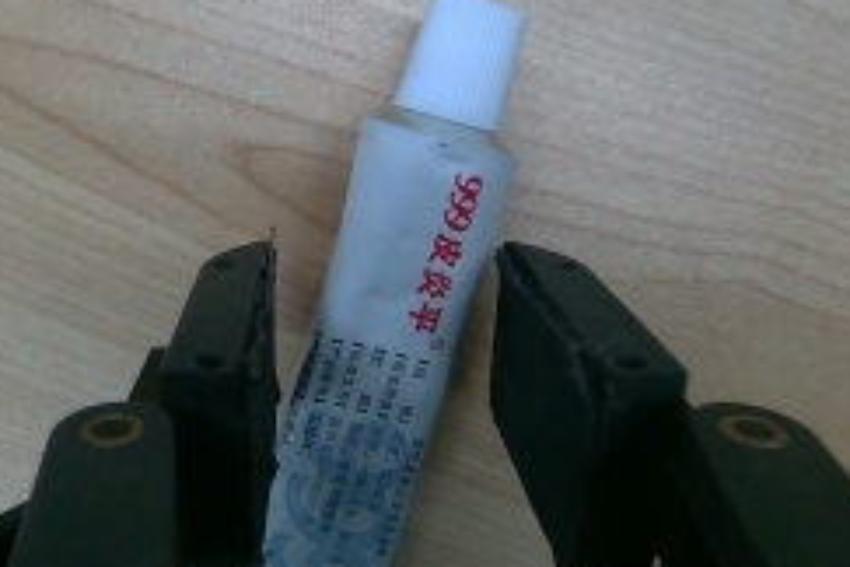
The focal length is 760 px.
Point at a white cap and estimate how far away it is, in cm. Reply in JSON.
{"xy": [463, 68], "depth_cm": 10.3}
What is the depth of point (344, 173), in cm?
12.0
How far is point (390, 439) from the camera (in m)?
0.107
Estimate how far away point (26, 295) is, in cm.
12.4
